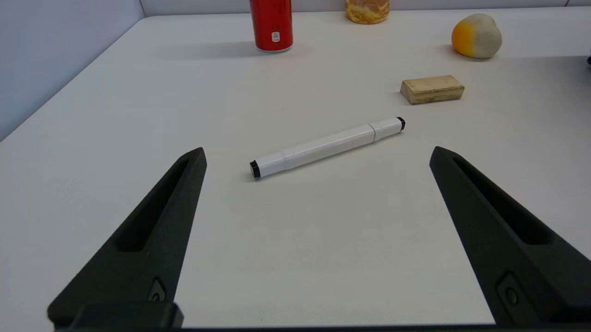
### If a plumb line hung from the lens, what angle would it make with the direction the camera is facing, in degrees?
47 degrees.

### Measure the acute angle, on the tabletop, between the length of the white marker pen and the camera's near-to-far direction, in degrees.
69 degrees.

